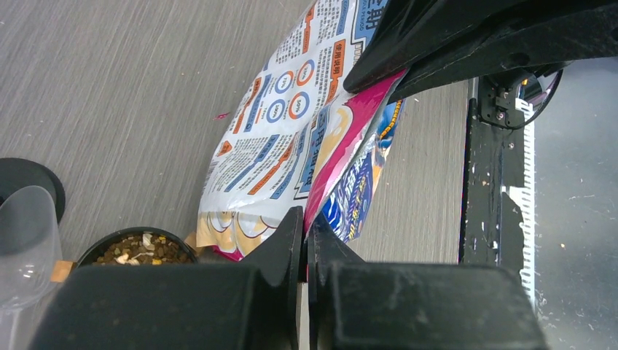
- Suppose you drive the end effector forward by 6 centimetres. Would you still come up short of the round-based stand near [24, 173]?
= Yes.
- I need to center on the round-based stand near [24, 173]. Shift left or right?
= left
